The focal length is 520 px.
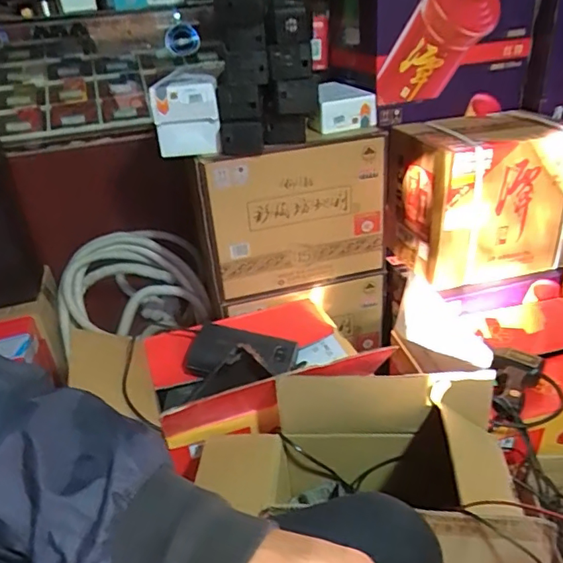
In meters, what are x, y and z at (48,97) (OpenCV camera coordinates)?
(-0.569, -0.448, 1.261)

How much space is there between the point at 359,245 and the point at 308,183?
195mm

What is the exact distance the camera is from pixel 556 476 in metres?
0.84

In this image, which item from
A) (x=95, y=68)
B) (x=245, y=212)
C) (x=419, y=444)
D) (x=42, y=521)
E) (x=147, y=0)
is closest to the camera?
(x=42, y=521)

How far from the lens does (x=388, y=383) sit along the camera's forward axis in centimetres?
73.6

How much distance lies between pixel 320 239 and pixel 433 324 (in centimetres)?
28.7

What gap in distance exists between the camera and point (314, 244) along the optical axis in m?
1.10

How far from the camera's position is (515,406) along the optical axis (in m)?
0.79

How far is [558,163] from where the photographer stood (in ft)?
3.33

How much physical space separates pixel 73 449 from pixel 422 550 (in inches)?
13.43

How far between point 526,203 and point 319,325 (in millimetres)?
464

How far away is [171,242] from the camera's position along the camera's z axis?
137.7 centimetres

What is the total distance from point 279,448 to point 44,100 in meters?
1.01

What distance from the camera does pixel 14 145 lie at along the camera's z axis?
1226 millimetres

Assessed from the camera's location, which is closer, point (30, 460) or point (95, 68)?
point (30, 460)

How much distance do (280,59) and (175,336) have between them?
0.55 meters

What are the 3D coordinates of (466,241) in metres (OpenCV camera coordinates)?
(0.369, -0.080, 1.033)

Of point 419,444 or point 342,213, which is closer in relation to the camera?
point 419,444

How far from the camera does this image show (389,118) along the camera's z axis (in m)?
1.08

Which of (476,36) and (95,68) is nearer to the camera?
(476,36)

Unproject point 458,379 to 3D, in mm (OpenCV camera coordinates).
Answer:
(246, 137, 721)

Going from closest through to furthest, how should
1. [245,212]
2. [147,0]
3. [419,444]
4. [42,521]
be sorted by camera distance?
[42,521] → [419,444] → [245,212] → [147,0]

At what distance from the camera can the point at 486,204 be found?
3.252ft
